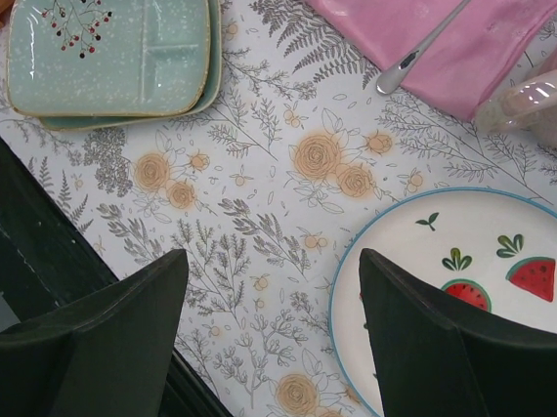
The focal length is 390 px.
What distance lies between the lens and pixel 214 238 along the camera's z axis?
37.5 cm

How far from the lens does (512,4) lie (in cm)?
30.2

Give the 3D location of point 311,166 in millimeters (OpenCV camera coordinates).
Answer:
(30, -38, 352)

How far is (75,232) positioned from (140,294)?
373 millimetres

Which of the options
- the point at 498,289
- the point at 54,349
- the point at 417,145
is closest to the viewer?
the point at 54,349

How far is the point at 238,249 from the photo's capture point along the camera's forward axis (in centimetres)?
36.9

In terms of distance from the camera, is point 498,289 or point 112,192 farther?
point 112,192

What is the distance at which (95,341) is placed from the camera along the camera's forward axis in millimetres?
74

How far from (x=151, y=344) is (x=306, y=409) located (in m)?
0.289

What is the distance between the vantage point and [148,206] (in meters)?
0.395

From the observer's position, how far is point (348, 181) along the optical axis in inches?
13.50

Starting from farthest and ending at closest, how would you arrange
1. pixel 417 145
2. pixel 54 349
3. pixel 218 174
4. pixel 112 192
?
pixel 112 192, pixel 218 174, pixel 417 145, pixel 54 349

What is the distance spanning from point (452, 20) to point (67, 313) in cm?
35.4

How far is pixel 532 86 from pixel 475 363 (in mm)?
220

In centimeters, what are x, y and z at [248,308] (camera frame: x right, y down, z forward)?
(-2.8, 9.5, 36.5)

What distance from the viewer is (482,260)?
0.981 feet

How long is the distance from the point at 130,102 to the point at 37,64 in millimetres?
115

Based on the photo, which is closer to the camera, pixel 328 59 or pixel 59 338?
pixel 59 338

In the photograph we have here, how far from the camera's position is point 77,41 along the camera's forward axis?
1.271ft

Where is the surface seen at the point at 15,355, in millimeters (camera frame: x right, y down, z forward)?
(-36, 20, 52)

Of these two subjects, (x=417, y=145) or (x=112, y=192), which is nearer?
(x=417, y=145)

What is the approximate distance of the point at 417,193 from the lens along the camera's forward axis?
12.91 inches
